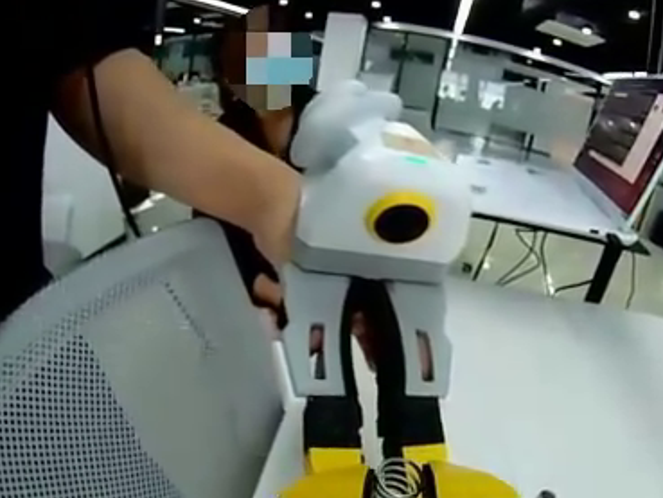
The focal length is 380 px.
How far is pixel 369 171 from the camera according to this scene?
0.465ft

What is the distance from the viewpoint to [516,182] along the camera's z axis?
1.805 ft

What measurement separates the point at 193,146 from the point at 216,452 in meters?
0.215

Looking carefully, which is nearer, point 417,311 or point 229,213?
point 417,311

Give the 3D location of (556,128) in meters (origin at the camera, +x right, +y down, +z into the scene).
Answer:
(2.963, -1.762, 4.375)

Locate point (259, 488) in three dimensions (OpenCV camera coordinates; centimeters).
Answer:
(-5.8, 16.8, 23.2)

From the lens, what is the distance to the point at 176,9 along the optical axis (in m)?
4.495

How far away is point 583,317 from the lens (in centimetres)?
47.7

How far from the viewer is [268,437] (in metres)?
0.286

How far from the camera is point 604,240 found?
15.29 inches

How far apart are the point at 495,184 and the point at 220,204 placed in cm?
42.9

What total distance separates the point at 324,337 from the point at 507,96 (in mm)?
5498

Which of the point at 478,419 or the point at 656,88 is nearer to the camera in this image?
the point at 478,419

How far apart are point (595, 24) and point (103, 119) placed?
5824 mm

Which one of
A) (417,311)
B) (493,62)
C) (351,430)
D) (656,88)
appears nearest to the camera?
(351,430)

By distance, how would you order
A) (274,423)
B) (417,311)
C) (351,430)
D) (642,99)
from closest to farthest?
1. (351,430)
2. (417,311)
3. (274,423)
4. (642,99)

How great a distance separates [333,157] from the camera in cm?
15.6

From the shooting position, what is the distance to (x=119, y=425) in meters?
0.179

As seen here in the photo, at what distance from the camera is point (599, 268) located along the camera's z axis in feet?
1.948

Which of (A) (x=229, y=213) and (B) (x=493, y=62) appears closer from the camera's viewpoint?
(A) (x=229, y=213)

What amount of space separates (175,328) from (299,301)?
0.117 meters

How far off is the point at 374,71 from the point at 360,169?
5741 millimetres

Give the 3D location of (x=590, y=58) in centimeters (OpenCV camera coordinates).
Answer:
(356.2, -297.6, 410.6)
